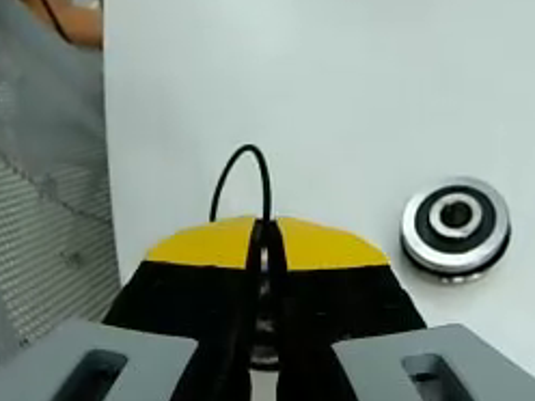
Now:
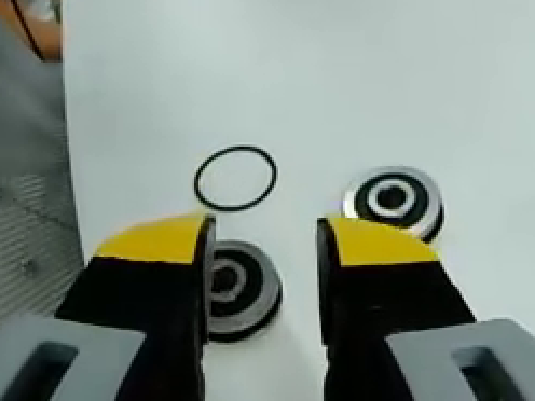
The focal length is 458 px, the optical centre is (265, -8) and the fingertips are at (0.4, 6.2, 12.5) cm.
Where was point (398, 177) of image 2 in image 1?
[463, 191]
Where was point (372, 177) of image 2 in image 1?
[435, 191]
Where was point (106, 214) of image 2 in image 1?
[147, 218]
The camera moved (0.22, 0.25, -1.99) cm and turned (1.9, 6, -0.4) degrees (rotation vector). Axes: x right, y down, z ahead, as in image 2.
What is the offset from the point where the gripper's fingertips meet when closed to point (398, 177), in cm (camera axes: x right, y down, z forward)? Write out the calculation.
Same point in image 1: (463, 191)
Lens distortion: too large to triangulate
Estimated depth ≈ 17.9 cm
Right of the camera ≈ 5.7 cm
Down from the camera ≈ 7.9 cm
Offset = (right, down, depth) - fingertips = (5.7, 7.9, 17.9) - (0.4, 6.2, 12.5) = (5.3, 1.7, 5.4) cm
Between the fingers? no
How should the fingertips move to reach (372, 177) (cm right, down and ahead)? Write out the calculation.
Same point in image 1: (435, 191)
Lens distortion: too large to triangulate
Estimated depth ≈ 18.4 cm
Right of the camera ≈ 4.6 cm
Down from the camera ≈ 8.1 cm
Offset = (right, down, depth) - fingertips = (4.6, 8.1, 18.4) - (0.4, 6.2, 12.5) = (4.2, 1.9, 5.9) cm
Between the fingers? no
